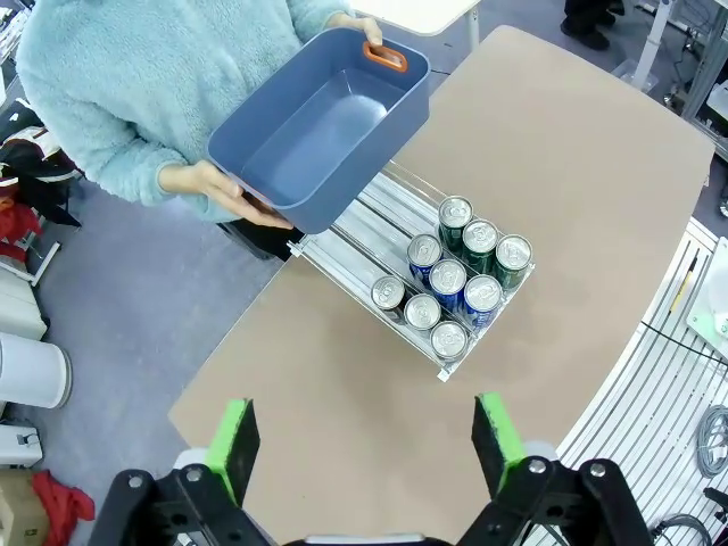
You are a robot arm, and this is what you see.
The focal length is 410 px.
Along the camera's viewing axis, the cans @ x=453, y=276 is 21.8in out.
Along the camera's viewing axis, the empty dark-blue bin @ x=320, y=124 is 22.9in out.
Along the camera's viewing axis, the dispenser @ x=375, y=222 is 29.9in out.
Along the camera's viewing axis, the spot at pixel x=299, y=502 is 25.5in out.
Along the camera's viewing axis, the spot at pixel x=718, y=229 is 52.8in out.
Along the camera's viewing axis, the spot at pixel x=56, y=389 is 69.9in out.
